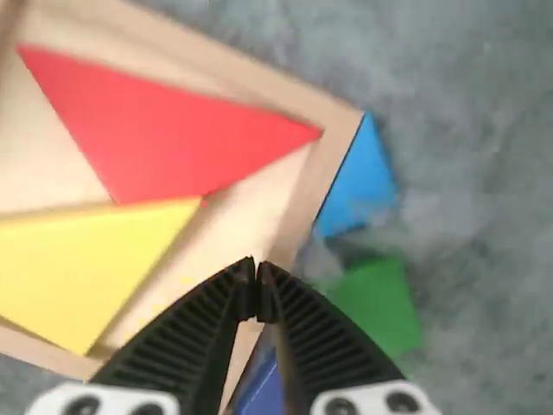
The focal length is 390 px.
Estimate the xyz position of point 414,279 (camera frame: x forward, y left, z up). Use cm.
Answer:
(14.5, -5.2, -2.8)

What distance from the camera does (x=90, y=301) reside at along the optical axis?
0.13 metres

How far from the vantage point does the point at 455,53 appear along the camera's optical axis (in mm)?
134

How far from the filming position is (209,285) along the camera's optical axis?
0.355ft

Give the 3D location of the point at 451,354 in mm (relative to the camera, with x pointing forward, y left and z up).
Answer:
(149, -68, -57)

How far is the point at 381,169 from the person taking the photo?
5.16 inches

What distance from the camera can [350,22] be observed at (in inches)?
5.18

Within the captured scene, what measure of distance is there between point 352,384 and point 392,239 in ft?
0.24

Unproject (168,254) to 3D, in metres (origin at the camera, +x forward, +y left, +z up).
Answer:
(0.139, 0.037, -0.018)

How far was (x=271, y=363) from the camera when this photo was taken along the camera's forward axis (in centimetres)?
14.1

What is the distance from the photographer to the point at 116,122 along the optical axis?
12.5 cm

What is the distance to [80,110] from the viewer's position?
0.12 meters

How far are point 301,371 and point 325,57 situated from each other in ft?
0.32

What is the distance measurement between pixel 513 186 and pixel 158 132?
125 mm

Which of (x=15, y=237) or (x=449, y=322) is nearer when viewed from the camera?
(x=15, y=237)

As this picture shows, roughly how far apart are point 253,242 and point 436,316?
0.07 m

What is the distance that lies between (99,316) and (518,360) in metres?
0.15

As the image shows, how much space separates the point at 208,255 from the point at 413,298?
77mm

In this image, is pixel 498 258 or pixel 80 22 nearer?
pixel 80 22

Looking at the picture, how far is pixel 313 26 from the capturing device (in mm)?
131
